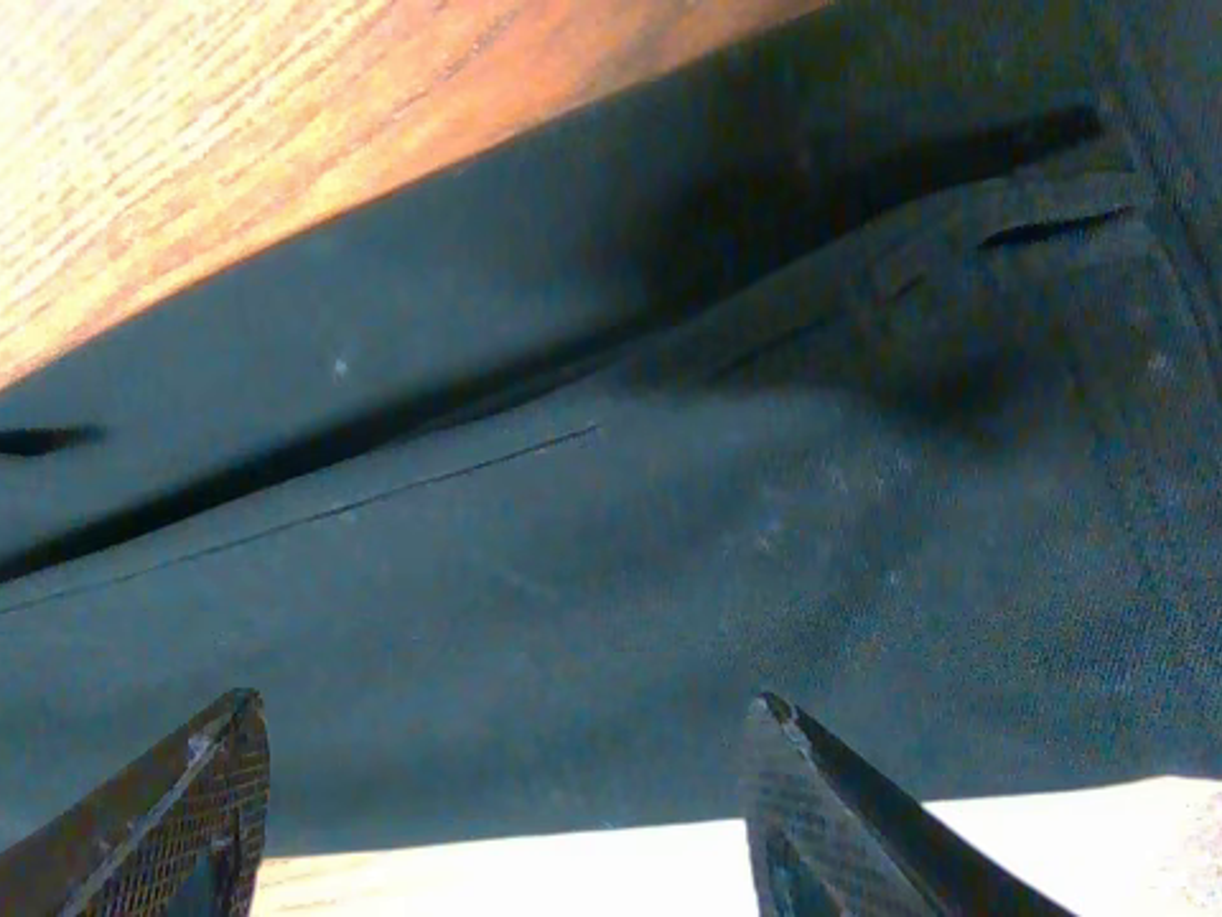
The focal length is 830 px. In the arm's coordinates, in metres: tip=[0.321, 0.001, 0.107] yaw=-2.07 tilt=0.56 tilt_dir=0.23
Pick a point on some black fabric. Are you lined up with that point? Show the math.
Black fabric: at (787, 393)
Going straight down, the gripper lands at: (689, 591)
Gap right in the picture: about 0.022 m
Gap up in the picture: about 0.047 m
Picture right, in the arm's axes = (cos(yaw), sin(yaw)) = (cos(-2.07), sin(-2.07)) = (-0.479, -0.878)
Picture up, in the arm's axes = (-sin(yaw), cos(yaw)) = (0.878, -0.479)
Move = gap right * picture right + gap up * picture up = 0.022 * (-0.479, -0.878) + 0.047 * (0.878, -0.479) = (0.031, -0.042) m
Goal = tip + move = (0.321, 0.001) + (0.031, -0.042) = (0.352, -0.041) m
Length of the move = sqrt(0.031^2 + (-0.042)^2) = 0.052 m
Lined up (within 0.02 m)? 0.052 >= 0.02, so no
